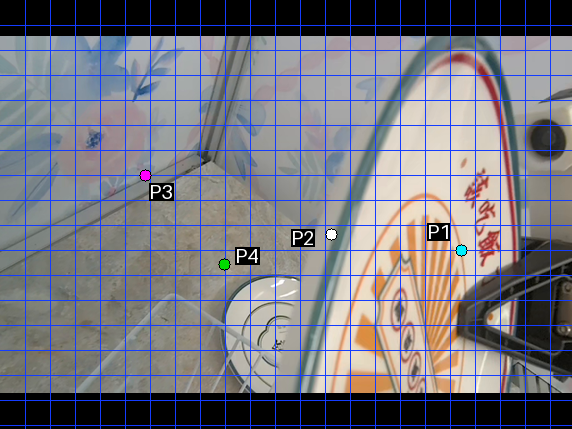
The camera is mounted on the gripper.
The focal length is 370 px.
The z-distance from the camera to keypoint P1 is 15 cm.
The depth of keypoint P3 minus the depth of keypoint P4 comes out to 10 cm.
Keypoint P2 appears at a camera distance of 7 cm.
